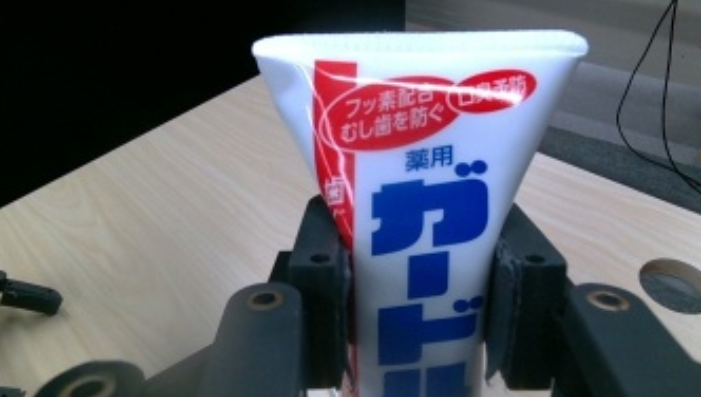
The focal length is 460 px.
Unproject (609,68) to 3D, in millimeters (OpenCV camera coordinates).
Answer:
(762, -383, 1319)

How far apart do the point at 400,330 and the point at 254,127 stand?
1.635 feet

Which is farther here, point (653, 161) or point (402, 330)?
point (653, 161)

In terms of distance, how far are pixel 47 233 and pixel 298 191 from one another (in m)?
0.253

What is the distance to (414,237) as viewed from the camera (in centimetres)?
8.0

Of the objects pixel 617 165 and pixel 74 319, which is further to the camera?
pixel 617 165

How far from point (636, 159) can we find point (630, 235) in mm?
1230

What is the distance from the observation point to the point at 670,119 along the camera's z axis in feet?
4.241

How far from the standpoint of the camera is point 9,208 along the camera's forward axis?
0.501 m

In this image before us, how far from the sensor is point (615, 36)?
1254 mm

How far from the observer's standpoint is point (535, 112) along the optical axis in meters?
0.074

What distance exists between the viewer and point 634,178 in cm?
133.1

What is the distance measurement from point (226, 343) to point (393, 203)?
35 mm

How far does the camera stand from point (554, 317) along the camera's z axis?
7.3 centimetres

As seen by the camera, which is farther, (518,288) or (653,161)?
(653,161)

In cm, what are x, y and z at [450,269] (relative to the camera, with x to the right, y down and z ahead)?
(1.8, 1.3, 8.2)

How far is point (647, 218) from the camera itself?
374 mm

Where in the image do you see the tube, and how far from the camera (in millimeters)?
(417, 210), 79 millimeters
